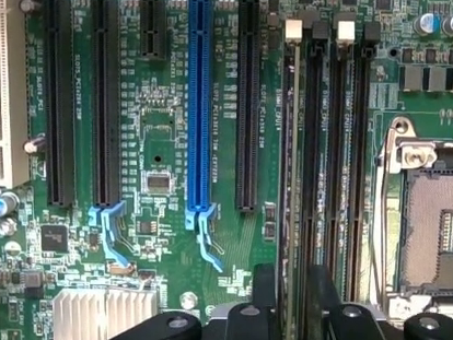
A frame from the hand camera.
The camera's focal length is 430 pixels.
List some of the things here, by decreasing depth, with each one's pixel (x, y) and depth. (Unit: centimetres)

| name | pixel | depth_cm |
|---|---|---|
| black PCIe slot | [338, 72] | 18.7 |
| black PCIe slot | [363, 56] | 17.5 |

